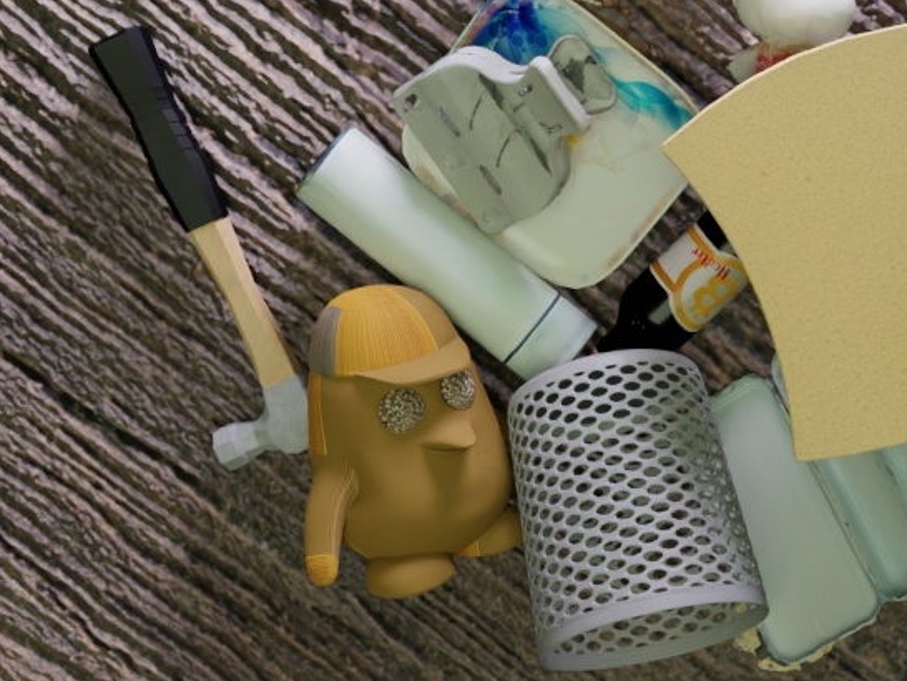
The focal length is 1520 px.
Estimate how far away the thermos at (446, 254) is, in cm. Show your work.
Opposite edges: (319, 158), (571, 360)
Real size across the line of sight: about 23.2 cm
Size in pixels = sqrt((571 - 319)^2 + (360 - 158)^2) = 323 px
Depth = focal length * real size / size in pixels = 1520 * 23.2 / 323 = 109.2 cm
